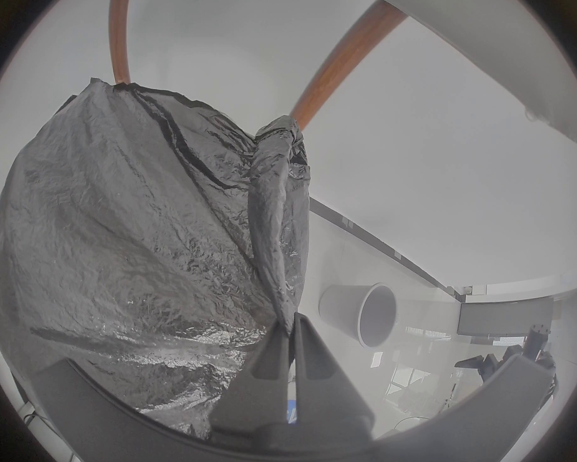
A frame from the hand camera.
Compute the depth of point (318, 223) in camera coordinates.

Close to 0.668 metres.

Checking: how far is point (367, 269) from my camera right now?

Roughly 0.773 metres.

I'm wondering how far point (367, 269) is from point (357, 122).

About 0.684 metres.

